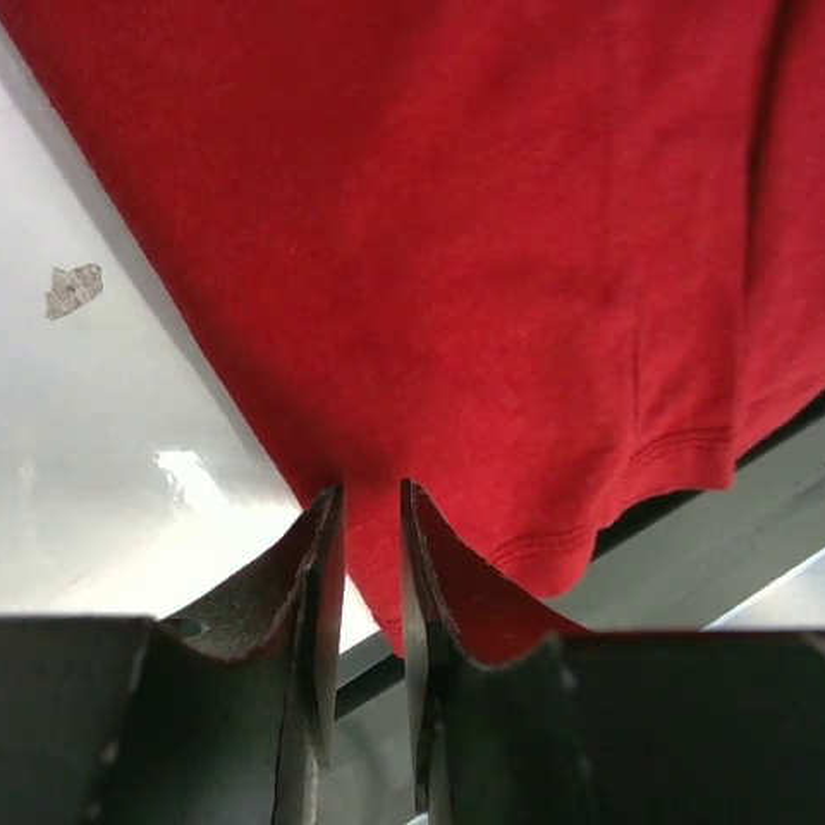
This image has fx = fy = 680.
the red cloth at x=528, y=256 L-R distance from jaws (centimeters; positive means right) = +3
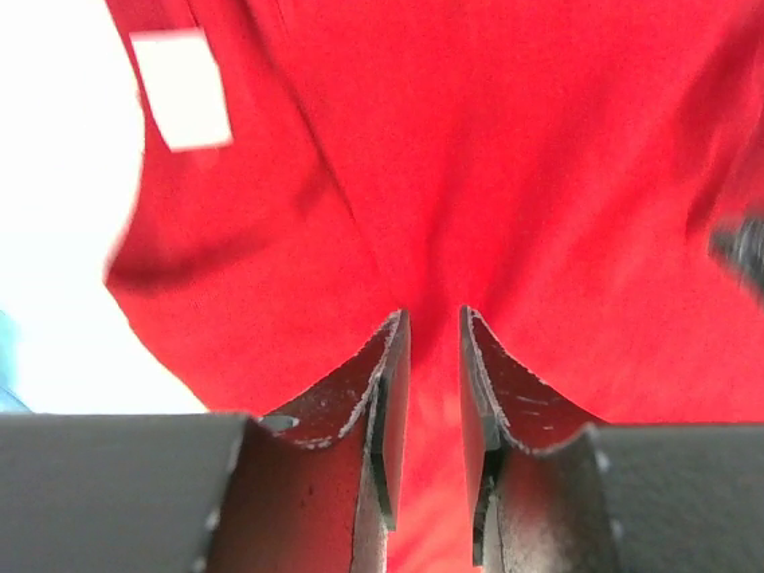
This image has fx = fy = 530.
the red cloth at x=508, y=125 L-R distance from jaws (centimeters; use signs: + is right) = +3
